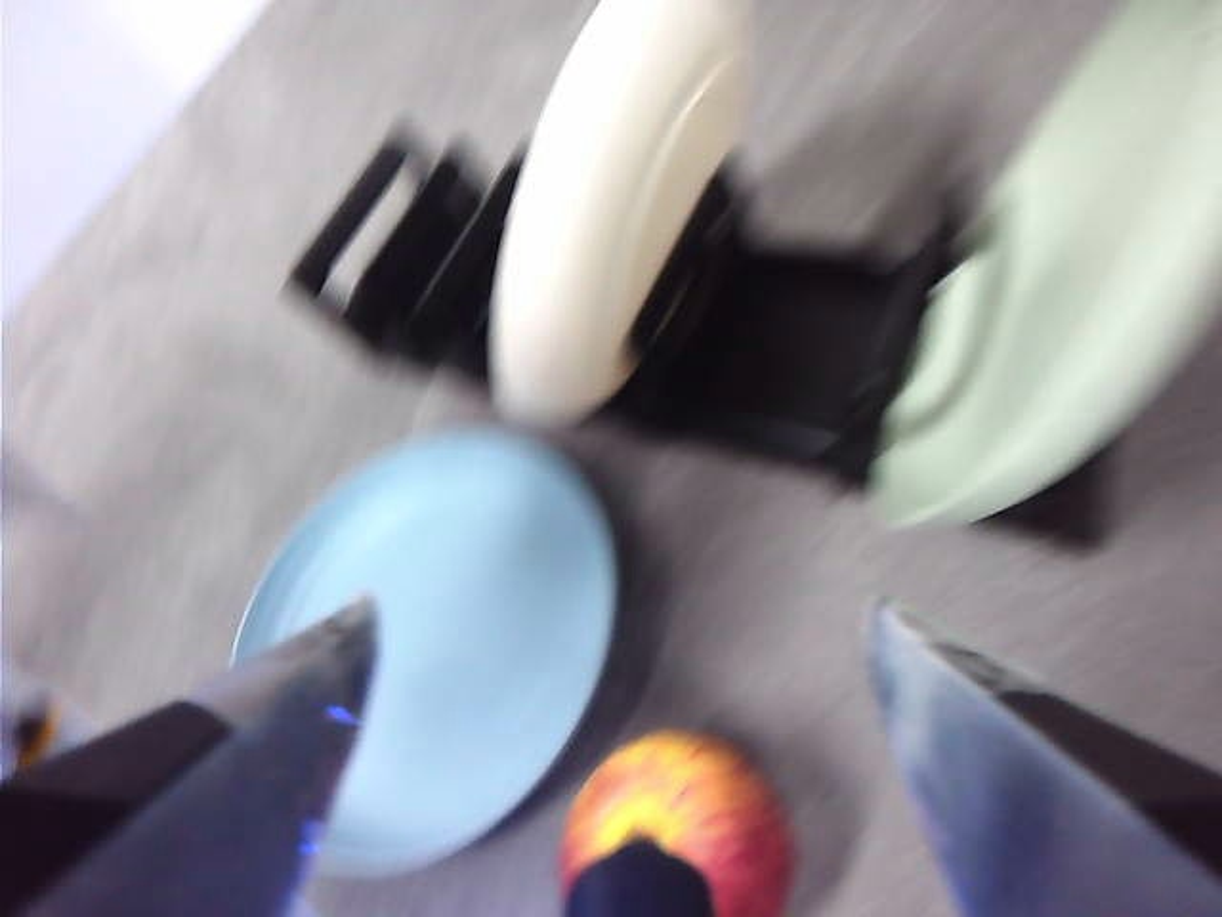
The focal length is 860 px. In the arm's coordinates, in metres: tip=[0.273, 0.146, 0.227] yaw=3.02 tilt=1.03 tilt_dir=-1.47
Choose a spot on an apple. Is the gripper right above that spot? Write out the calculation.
Apple: pixel (678, 824)
Spot straight below the gripper: (834, 872)
Error right in the image ≈ -0.037 m
Error up in the image ≈ 0.005 m
Image right, in the arm's axes = (cos(yaw), sin(yaw)) = (cos(3.02), sin(3.02)) = (-0.993, 0.121)
Image up, in the arm's axes = (-sin(yaw), cos(yaw)) = (-0.121, -0.993)
Move = error right × image right + error up × image up = -0.037 × (-0.993, 0.121) + 0.005 × (-0.121, -0.993) = (0.036, -0.009) m
New position = tip + move = (0.273, 0.146) + (0.036, -0.009) = (0.309, 0.137) m
Distance to move = √(0.036² + (-0.009)²) = 0.037 m
Lined up (within 0.02 m)? 0.037 ≥ 0.02, so no
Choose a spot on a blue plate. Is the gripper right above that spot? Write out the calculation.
Blue plate: pixel (449, 619)
Spot straight below the gripper: (834, 872)
Error right in the image ≈ -0.163 m
Error up in the image ≈ 0.115 m
Image right, in the arm's axes = (cos(yaw), sin(yaw)) = (cos(3.02), sin(3.02)) = (-0.993, 0.121)
Image up, in the arm's axes = (-sin(yaw), cos(yaw)) = (-0.121, -0.993)
Move = error right × image right + error up × image up = -0.163 × (-0.993, 0.121) + 0.115 × (-0.121, -0.993) = (0.148, -0.134) m
New position = tip + move = (0.273, 0.146) + (0.148, -0.134) = (0.421, 0.012) m
Distance to move = √(0.148² + (-0.134)²) = 0.200 m
Lined up (within 0.02 m)? 0.200 ≥ 0.02, so no
